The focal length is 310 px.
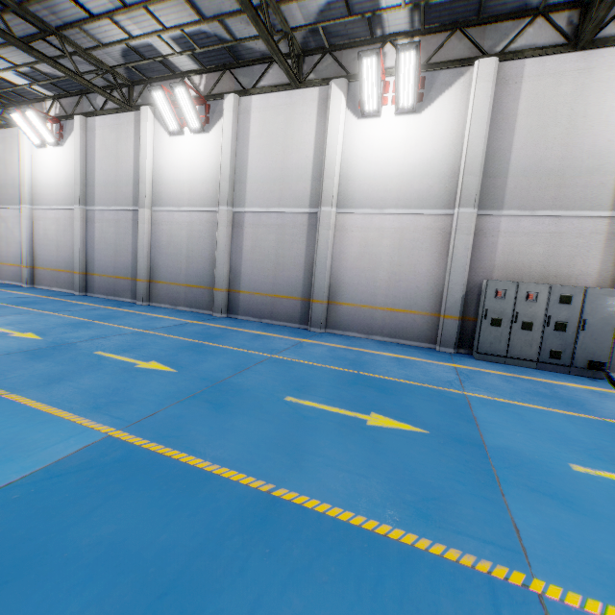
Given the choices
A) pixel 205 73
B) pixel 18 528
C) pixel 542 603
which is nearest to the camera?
pixel 542 603

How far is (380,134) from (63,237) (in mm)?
15187

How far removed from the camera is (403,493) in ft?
9.45

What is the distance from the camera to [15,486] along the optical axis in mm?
2559

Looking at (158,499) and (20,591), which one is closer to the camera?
(20,591)

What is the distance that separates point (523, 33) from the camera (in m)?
8.06

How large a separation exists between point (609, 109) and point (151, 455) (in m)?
11.9

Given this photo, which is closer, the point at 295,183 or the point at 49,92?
the point at 295,183

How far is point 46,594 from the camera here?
5.83ft

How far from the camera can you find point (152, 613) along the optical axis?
1728 millimetres

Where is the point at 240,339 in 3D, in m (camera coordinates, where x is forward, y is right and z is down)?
(8.40, -1.82, 0.88)

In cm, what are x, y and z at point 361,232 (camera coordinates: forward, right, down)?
(988, 174, -242)

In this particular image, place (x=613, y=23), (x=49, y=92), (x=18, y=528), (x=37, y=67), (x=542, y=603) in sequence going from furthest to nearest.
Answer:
(x=49, y=92) → (x=37, y=67) → (x=613, y=23) → (x=18, y=528) → (x=542, y=603)

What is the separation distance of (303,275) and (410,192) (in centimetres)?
426

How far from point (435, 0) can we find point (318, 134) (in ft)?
14.0

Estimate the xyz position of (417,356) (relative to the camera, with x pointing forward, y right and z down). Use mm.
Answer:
(8164, 2921, 1314)

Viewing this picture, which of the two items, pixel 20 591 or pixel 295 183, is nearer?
pixel 20 591

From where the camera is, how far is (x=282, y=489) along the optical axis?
279 centimetres

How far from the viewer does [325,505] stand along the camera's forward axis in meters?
2.64

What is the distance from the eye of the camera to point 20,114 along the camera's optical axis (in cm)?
1376

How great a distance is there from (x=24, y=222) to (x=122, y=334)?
13250 mm

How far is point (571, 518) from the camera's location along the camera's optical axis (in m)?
2.74

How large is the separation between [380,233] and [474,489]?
7.85 meters
